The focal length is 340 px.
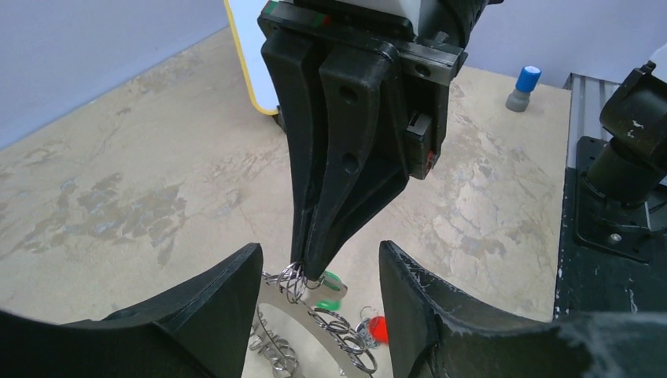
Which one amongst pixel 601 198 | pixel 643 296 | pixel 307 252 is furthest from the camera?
pixel 601 198

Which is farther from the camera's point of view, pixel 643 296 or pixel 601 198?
pixel 601 198

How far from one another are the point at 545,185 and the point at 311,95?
404 millimetres

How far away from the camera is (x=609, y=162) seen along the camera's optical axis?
37.3 cm

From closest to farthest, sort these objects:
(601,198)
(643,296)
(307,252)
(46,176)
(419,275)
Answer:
1. (419,275)
2. (307,252)
3. (643,296)
4. (601,198)
5. (46,176)

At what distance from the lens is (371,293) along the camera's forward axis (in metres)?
0.327

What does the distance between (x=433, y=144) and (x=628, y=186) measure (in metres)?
0.337

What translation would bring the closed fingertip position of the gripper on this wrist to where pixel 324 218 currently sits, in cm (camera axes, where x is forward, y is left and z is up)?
(1.2, -0.1, 1.3)

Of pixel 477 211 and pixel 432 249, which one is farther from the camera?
pixel 477 211

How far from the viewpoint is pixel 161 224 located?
0.380 m

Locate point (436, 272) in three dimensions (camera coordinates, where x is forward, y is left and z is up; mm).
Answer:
(343, -100, -82)

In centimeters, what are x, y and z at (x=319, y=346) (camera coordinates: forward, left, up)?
(29.3, 1.6, -13.4)

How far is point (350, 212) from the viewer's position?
0.169 meters

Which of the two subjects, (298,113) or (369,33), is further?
(298,113)

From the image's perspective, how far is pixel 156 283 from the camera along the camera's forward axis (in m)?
0.331

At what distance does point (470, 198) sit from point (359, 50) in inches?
13.34

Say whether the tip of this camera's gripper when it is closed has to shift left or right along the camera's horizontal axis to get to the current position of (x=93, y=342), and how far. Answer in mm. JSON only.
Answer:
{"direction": "left", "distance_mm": 25}

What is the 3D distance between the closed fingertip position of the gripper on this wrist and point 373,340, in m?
0.185

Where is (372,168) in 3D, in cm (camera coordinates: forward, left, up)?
(17.4, -1.7, 1.2)

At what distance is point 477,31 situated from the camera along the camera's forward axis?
620 millimetres

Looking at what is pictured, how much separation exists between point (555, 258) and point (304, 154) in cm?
32.9

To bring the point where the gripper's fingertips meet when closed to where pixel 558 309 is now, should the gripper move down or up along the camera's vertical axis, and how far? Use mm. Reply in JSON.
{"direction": "down", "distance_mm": 85}

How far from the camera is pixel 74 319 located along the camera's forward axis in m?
0.306

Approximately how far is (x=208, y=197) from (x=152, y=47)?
0.423m

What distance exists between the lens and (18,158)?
1.482ft

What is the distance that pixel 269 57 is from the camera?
12.5 cm
